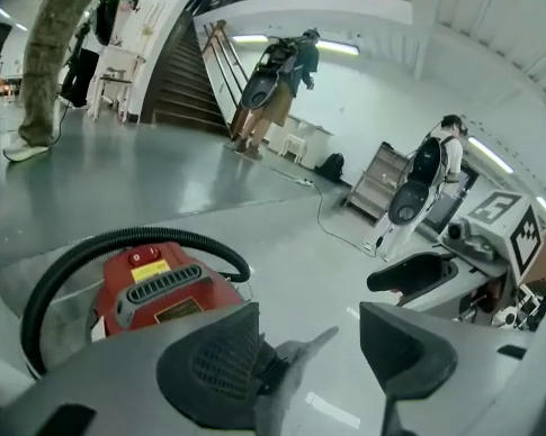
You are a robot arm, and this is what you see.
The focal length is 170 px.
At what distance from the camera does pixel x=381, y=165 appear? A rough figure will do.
Approximately 245 centimeters.
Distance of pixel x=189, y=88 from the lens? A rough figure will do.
Approximately 233 centimeters.
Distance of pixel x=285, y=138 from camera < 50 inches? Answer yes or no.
No.
